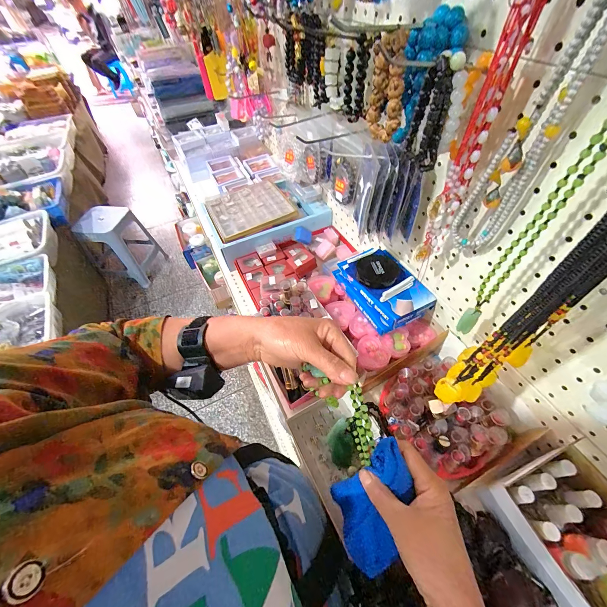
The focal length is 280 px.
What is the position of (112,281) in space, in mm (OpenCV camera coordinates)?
(-1207, -138, 1754)

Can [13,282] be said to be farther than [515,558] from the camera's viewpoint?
Yes

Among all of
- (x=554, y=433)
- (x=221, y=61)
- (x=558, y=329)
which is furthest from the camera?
(x=221, y=61)

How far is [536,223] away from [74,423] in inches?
15.63

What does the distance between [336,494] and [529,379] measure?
28.8 centimetres

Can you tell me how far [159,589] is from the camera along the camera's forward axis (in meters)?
0.164

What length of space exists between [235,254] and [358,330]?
33.8 cm

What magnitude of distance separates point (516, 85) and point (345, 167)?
0.233 meters

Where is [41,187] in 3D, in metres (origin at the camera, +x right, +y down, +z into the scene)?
(-1.382, -0.612, 1.461)

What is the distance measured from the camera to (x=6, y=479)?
0.152 meters

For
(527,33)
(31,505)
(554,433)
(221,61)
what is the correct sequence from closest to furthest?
(31,505) → (527,33) → (554,433) → (221,61)

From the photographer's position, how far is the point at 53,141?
1948mm

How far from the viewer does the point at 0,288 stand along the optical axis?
42.96 inches

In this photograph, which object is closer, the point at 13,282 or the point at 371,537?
the point at 371,537

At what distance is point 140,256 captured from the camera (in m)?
1.891

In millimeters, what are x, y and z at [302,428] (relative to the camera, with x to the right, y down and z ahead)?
(-1, 197, 437)

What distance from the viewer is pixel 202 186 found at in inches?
38.11

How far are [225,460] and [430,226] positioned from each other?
0.353 meters

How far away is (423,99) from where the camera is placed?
0.845 ft

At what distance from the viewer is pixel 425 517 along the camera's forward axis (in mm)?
246

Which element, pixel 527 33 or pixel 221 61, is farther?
pixel 221 61

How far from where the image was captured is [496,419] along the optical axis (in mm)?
381

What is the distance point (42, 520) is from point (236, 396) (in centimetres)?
125.5
